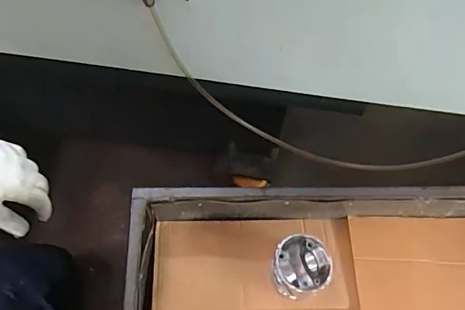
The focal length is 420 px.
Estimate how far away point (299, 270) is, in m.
0.660
